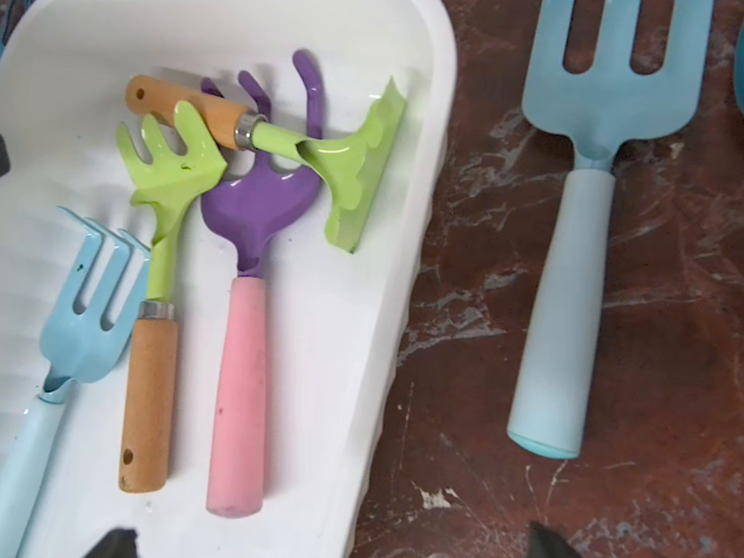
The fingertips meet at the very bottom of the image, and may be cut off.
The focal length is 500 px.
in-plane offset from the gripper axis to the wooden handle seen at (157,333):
8.9 cm left / 5.7 cm down
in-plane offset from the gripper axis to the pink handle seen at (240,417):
4.0 cm left / 7.2 cm down
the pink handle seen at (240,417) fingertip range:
14.0 cm
